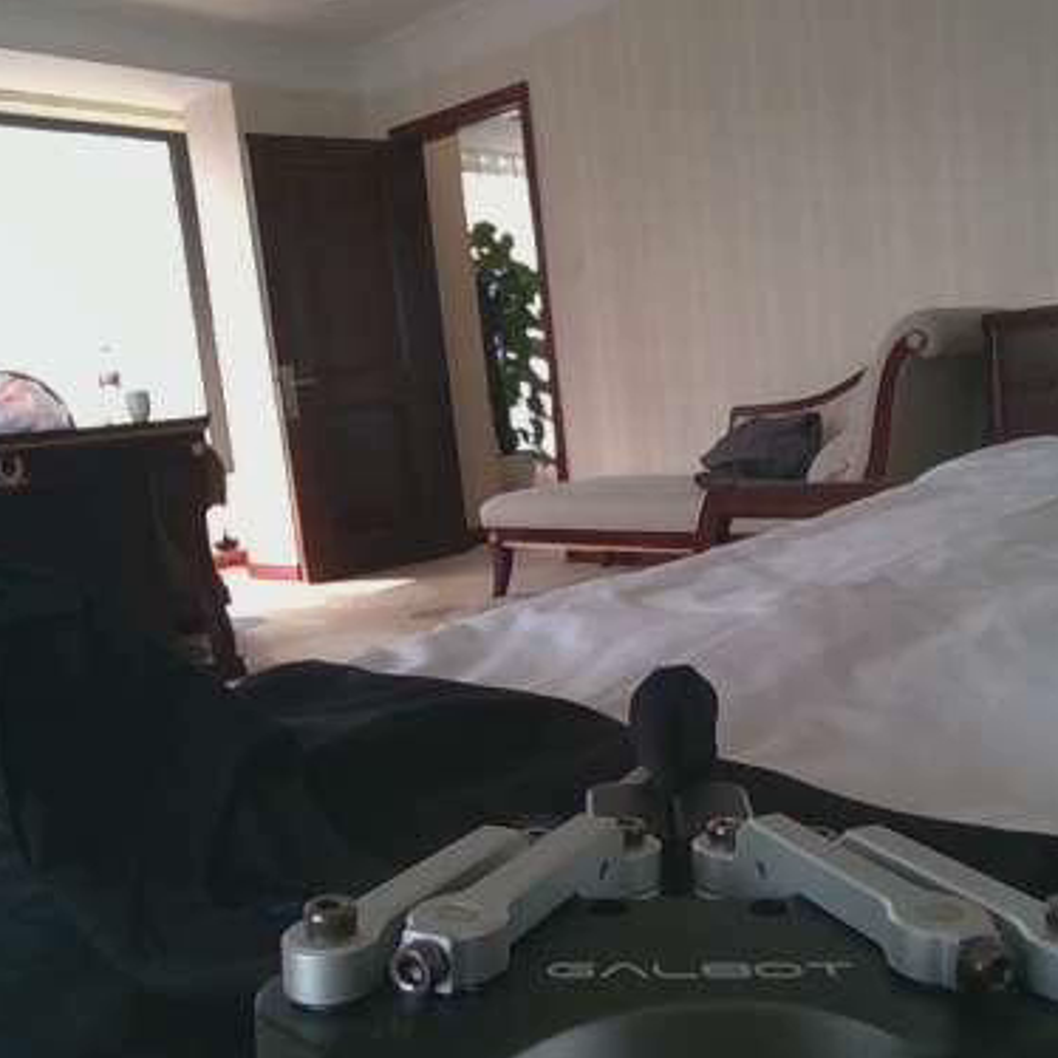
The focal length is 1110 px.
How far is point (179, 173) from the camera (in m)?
5.61
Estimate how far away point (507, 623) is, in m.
0.84
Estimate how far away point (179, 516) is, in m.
3.57
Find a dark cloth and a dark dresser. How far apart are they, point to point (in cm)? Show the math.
Dark cloth: pixel (779, 442), depth ≈ 363.8 cm
Dark dresser: pixel (100, 504), depth ≈ 324.8 cm
Difference across the image ≈ 207.0 cm
Depth difference = 363.8 - 324.8 = 39.0 cm
Distance = √(difference across the image² + depth difference²) = √(207.0² + 39.0²) = 210.6 cm
